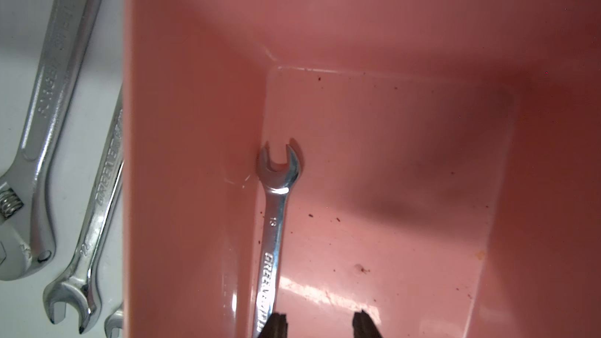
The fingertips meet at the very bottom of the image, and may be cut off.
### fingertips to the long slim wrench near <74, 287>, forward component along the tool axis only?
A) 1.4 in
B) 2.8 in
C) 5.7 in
B

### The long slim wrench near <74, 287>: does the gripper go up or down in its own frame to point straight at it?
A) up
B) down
B

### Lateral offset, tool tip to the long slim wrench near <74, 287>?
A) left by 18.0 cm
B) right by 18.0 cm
A

